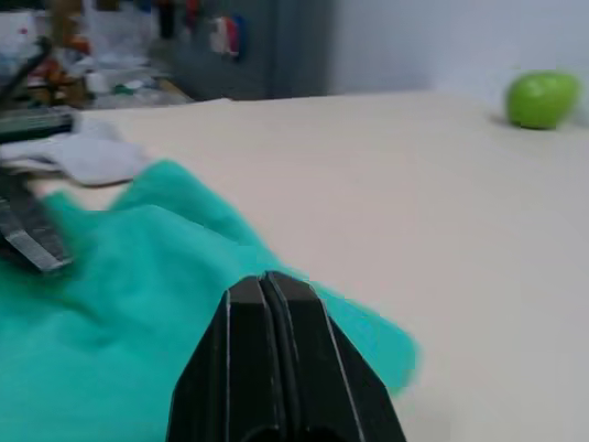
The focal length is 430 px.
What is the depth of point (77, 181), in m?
0.365
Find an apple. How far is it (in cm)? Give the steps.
Location: (543, 97)
Edges: (543, 72), (543, 128)
Size in pixels = 128 - 72 = 56 px
Real size: about 6.5 cm
Depth = focal length * real size / size in pixels = 430 * 6.5 / 56 = 49.9 cm
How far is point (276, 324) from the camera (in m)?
0.072
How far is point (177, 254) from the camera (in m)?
0.176
